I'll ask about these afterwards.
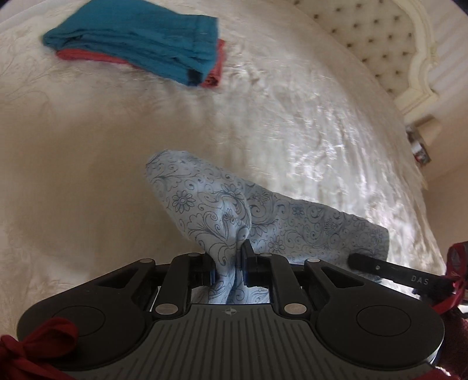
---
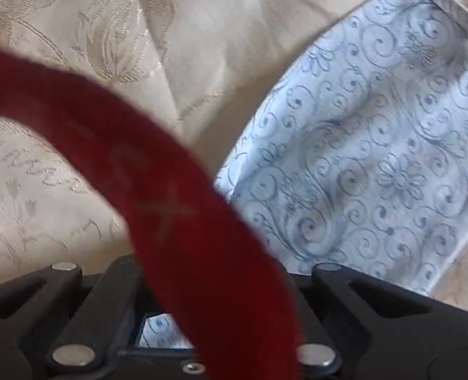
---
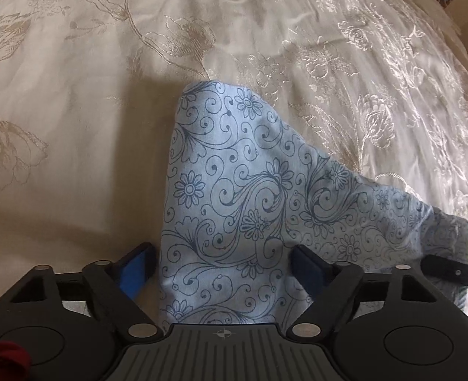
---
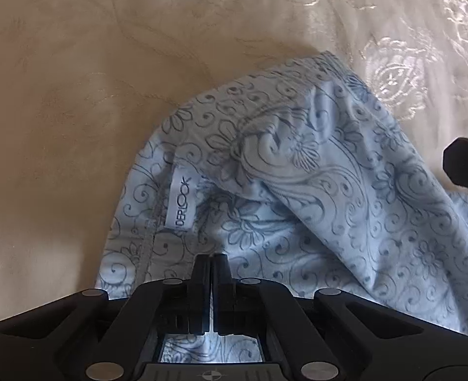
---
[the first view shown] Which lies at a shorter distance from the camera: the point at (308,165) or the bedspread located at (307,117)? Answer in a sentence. The closer one is the point at (308,165).
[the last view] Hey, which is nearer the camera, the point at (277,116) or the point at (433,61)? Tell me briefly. Should be the point at (277,116).
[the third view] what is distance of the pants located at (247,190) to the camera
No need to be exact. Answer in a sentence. Its depth is about 148 mm.
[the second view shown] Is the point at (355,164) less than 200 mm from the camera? yep
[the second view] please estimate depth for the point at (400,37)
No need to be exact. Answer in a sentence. The depth is 160 mm.
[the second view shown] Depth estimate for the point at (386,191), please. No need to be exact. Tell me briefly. Close to 153 mm.
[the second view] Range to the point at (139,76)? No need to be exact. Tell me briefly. Looks like 167 mm.
